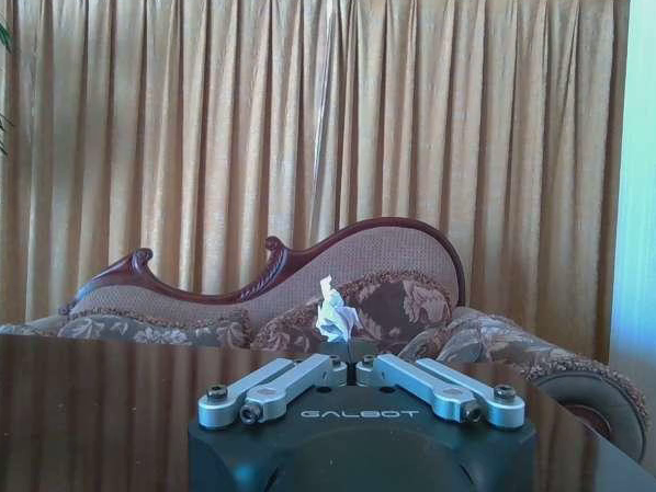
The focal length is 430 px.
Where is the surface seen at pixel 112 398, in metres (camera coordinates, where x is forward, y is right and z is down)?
(0.436, -0.223, 0.158)

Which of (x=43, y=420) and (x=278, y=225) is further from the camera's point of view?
(x=278, y=225)

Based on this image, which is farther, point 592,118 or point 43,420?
point 592,118

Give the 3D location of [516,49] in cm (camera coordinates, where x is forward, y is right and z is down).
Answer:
(233.7, 102.3, -106.9)

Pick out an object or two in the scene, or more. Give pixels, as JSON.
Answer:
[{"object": "scrap", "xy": [336, 312]}]

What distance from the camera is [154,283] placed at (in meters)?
1.818

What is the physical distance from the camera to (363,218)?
2353mm

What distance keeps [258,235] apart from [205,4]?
50.60 inches

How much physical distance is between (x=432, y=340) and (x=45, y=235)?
2.181m

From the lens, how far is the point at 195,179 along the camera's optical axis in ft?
7.640

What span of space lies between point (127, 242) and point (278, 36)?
1397 mm

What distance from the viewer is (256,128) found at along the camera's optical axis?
7.621 feet

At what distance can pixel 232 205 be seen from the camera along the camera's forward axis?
233.6cm

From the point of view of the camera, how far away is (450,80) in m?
2.347

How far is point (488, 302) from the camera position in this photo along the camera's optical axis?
2346mm

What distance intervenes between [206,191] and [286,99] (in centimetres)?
66.1

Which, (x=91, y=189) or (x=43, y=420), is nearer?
(x=43, y=420)

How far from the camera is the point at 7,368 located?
0.510 m
